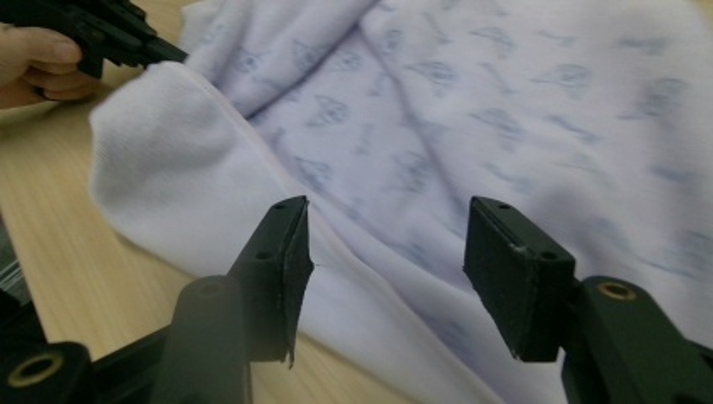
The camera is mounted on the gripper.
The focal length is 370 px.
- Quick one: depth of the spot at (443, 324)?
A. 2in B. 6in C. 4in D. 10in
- B
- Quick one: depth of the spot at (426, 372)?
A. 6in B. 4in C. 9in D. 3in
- A
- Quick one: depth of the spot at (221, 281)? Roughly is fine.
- 3in.
